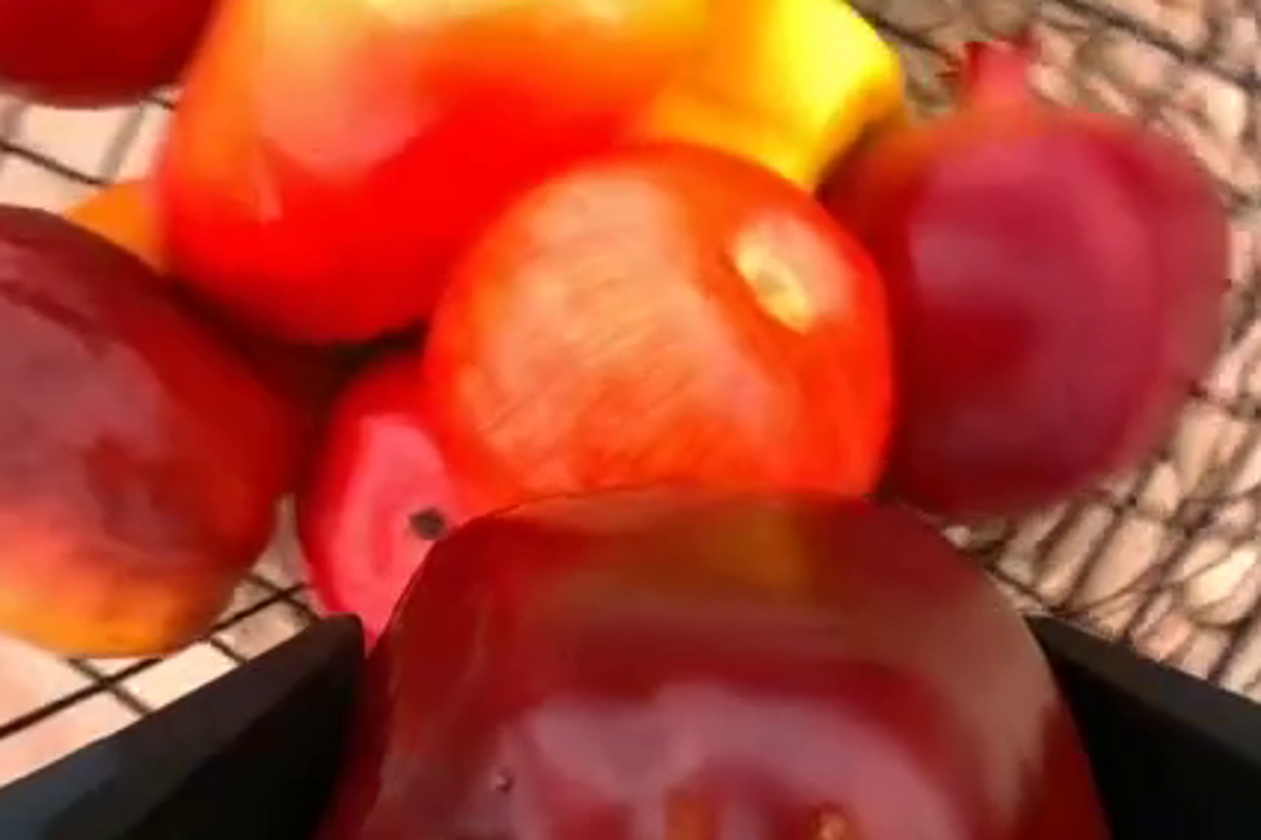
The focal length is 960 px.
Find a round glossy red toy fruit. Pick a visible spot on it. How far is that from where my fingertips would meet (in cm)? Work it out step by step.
Where the fingertips would meet: pixel (700, 651), depth ≈ 10.9 cm
Round glossy red toy fruit: pixel (663, 342), depth ≈ 12.1 cm
Forward = object depth - fingertip depth = 12.1 - 10.9 = 1.2 cm
Right of the fingertips ≈ -0.3 cm
Down from the fingertips ≈ -3.7 cm
Distance = √(forward² + right² + down²) = √(1.2² + (-0.3)² + (-3.7)²) = 3.9 cm
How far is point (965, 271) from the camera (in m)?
0.159
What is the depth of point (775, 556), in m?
0.079
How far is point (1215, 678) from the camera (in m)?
0.227
